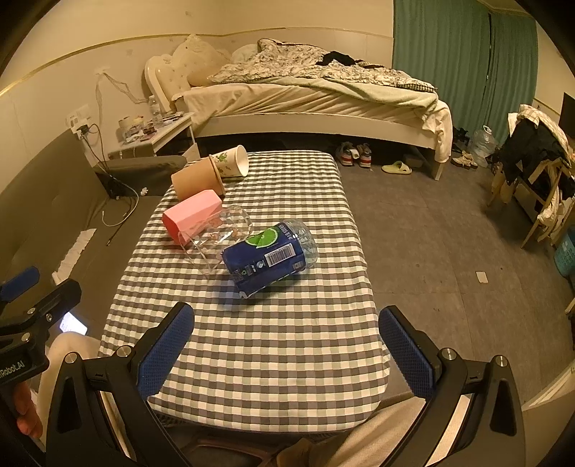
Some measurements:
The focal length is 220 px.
### Would the camera flash's light be weaker by the time it reached the blue cup at (268, 257) than at the white printed paper cup at (232, 162)?
(A) no
(B) yes
A

### Does the blue cup at (268, 257) miss out on being the more distant of it and the white printed paper cup at (232, 162) from the lens?
(A) yes
(B) no
A

